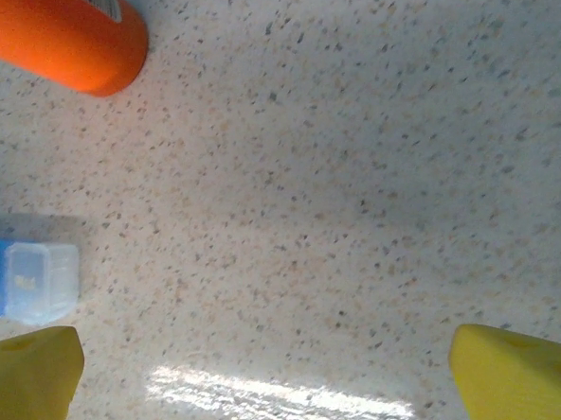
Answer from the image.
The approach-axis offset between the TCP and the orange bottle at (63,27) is 9 cm.
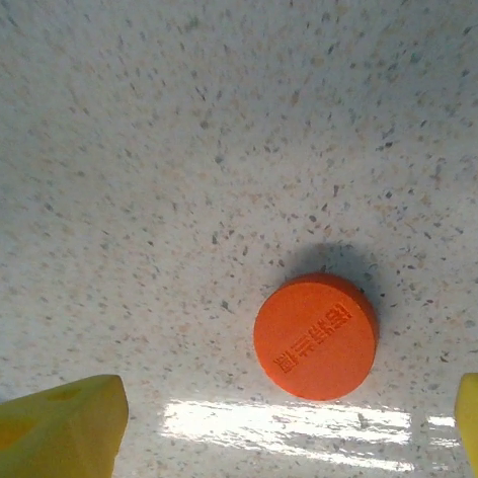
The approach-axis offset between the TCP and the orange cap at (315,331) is 6 cm.
